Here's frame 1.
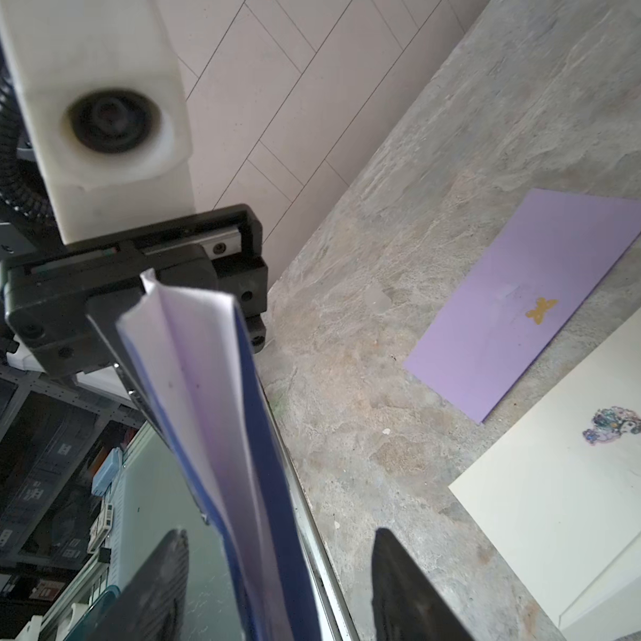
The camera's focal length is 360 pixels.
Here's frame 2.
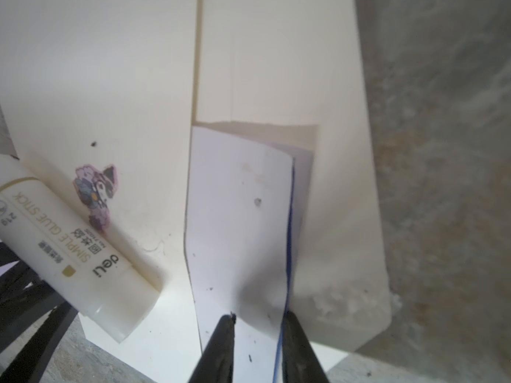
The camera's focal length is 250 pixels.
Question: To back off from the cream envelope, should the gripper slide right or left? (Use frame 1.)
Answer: Left.

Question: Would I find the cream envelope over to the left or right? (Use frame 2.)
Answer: Left.

